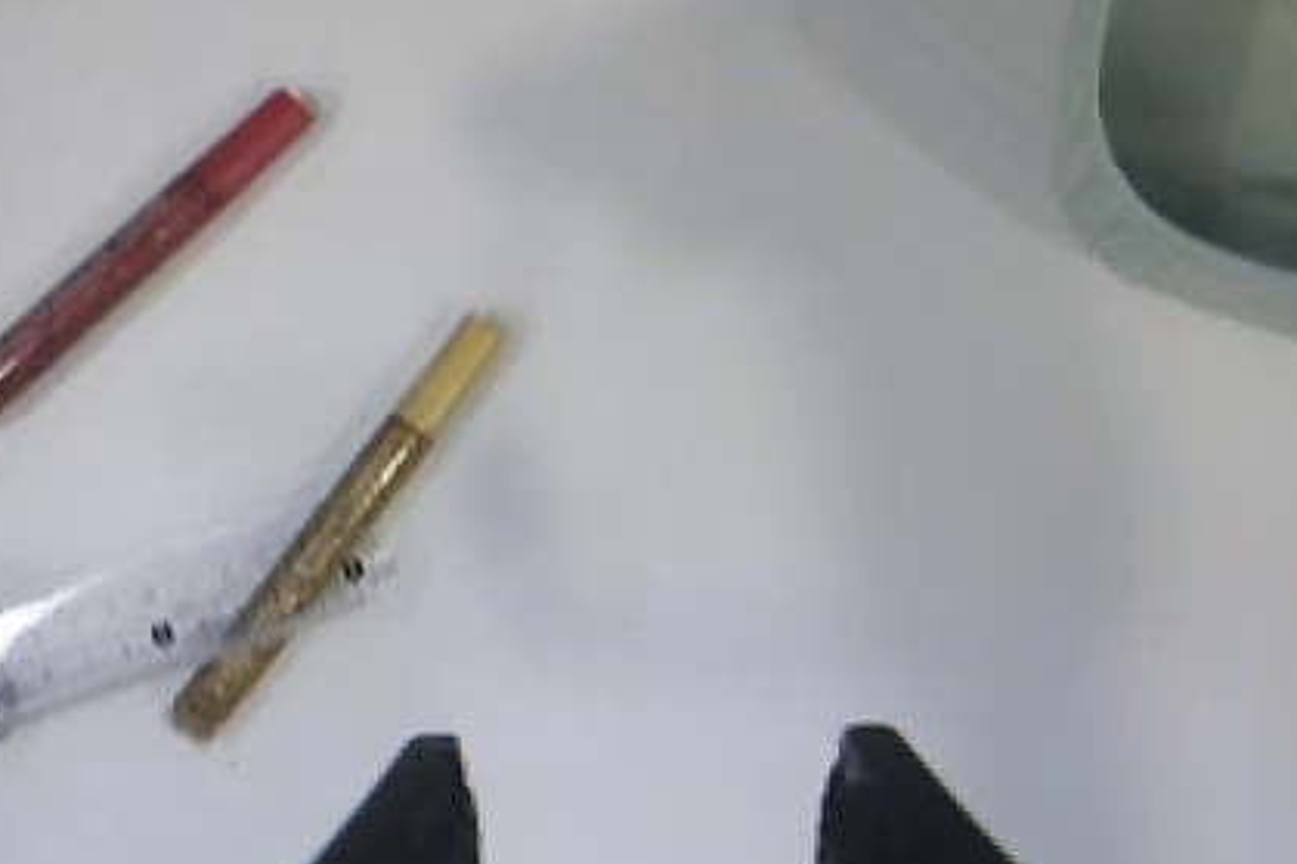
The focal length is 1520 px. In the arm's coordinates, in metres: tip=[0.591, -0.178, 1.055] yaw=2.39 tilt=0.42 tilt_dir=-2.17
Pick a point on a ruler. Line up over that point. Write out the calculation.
Ruler: pixel (128, 624)
Going straight down, the gripper lands at: (690, 543)
Gap right in the image ≈ -0.142 m
Gap up in the image ≈ -0.021 m
Image right, in the arm's axes = (cos(yaw), sin(yaw)) = (cos(2.39), sin(2.39)) = (-0.731, 0.683)
Image up, in the arm's axes = (-sin(yaw), cos(yaw)) = (-0.683, -0.731)
Move = gap right × image right + gap up × image up = -0.142 × (-0.731, 0.683) + (-0.021) × (-0.683, -0.731) = (0.118, -0.082) m
Goal = tip + move = (0.591, -0.178) + (0.118, -0.082) = (0.709, -0.260) m
Distance to move = √(0.118² + (-0.082)²) = 0.144 m
Lined up already (within 0.02 m)? 0.144 ≥ 0.02, so no
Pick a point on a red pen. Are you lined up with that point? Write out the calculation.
Red pen: pixel (246, 156)
Going straight down, the gripper lands at: (690, 543)
Gap right in the image ≈ -0.113 m
Gap up in the image ≈ 0.099 m
Image right, in the arm's axes = (cos(yaw), sin(yaw)) = (cos(2.39), sin(2.39)) = (-0.731, 0.683)
Image up, in the arm's axes = (-sin(yaw), cos(yaw)) = (-0.683, -0.731)
Move = gap right × image right + gap up × image up = -0.113 × (-0.731, 0.683) + 0.099 × (-0.683, -0.731) = (0.015, -0.150) m
Goal = tip + move = (0.591, -0.178) + (0.015, -0.150) = (0.606, -0.328) m
Distance to move = √(0.015² + (-0.150)²) = 0.151 m
Lined up (within 0.02 m)? 0.151 ≥ 0.02, so no
